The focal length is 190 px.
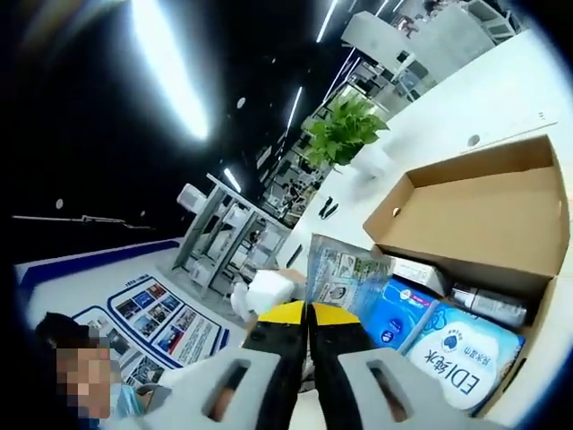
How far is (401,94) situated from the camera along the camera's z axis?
3660 mm

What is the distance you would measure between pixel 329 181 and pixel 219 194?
1498mm

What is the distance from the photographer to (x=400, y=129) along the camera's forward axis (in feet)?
2.455

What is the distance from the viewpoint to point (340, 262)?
115 millimetres

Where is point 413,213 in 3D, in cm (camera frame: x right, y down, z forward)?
(18.5, -0.8, 27.6)

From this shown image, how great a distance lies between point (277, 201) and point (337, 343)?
546.1cm

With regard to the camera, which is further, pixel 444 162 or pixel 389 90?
pixel 389 90

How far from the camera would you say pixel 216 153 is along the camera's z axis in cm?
311.6

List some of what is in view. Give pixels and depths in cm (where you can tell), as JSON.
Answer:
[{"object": "potted plant", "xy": [346, 131], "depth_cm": 62.7}, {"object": "sachet", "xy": [346, 267]}]

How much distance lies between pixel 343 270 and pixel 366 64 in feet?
19.122

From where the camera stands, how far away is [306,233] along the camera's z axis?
1.215 metres

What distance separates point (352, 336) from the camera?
0.232 feet

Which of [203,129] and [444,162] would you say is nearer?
[444,162]

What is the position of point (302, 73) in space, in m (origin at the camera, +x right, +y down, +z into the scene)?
(-0.010, -3.509, 3.543)

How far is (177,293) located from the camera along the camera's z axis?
174.8 centimetres

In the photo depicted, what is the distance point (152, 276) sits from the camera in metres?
1.634

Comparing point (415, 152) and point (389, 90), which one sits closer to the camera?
point (415, 152)

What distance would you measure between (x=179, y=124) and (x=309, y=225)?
2139mm
